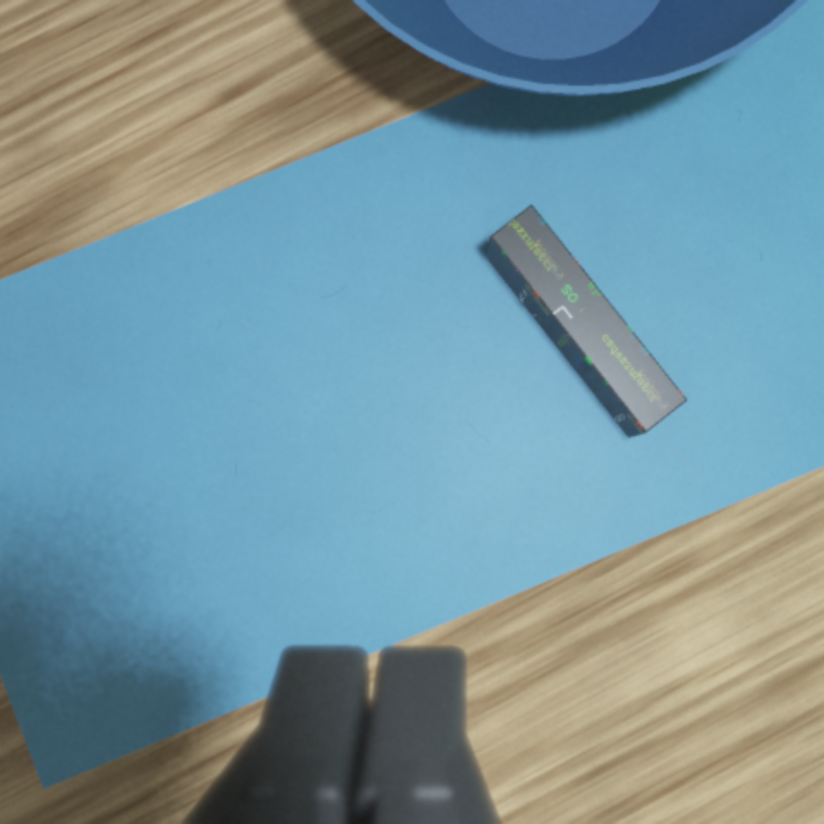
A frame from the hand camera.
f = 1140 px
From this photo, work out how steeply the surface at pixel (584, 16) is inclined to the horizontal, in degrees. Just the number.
0

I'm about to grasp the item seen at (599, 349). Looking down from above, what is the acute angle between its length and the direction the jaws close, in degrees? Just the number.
52

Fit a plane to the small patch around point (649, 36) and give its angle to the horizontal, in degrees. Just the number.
61

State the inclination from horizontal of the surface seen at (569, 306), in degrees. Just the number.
0

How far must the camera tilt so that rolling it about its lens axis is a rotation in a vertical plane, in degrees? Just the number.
86

